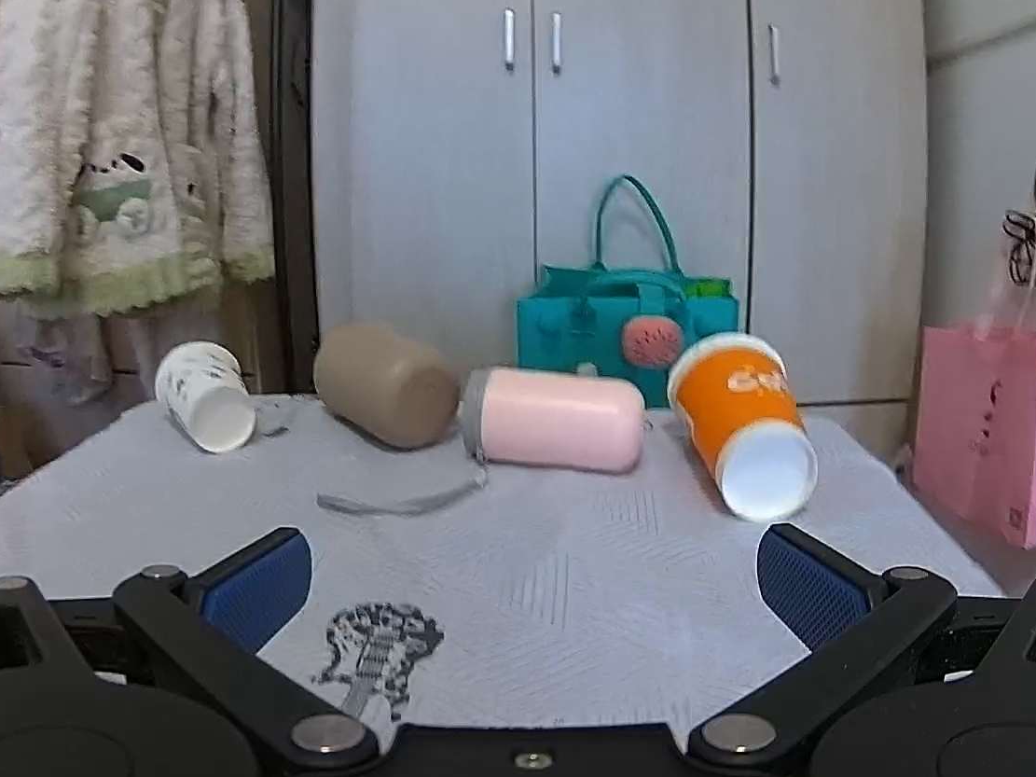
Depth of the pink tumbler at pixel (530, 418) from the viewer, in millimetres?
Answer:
443 mm from the camera.
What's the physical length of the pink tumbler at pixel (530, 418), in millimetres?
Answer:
118 mm.
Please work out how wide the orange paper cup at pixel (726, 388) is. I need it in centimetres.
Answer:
Looks like 6.8 cm.
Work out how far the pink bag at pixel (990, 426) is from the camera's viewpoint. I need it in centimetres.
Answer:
Somewhere near 80.6 cm.
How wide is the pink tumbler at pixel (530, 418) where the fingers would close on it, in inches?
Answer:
Just about 2.4 in.
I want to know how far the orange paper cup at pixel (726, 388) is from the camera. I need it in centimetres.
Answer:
42.8 cm, roughly.
